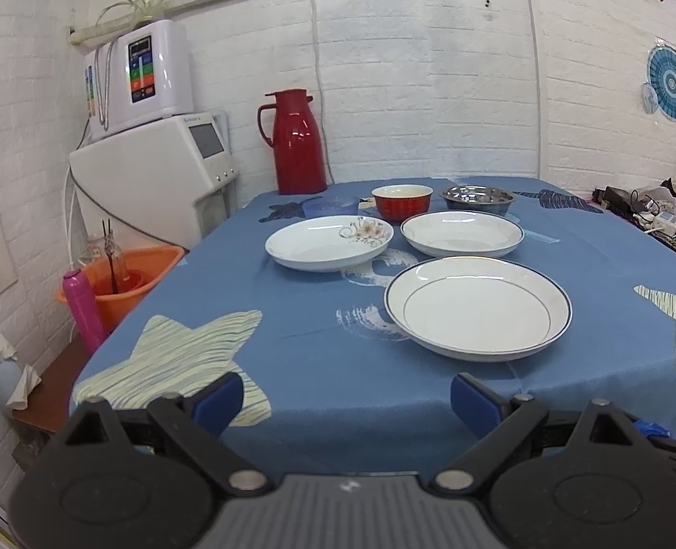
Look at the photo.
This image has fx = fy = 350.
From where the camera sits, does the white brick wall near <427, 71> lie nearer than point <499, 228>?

No

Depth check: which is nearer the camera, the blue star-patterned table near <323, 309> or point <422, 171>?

The blue star-patterned table near <323, 309>

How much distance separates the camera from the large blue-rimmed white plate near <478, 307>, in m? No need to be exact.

Approx. 0.33 m

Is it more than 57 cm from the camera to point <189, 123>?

Yes

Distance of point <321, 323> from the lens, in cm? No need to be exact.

Approx. 35 cm

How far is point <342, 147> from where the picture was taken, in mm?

Approx. 994 mm

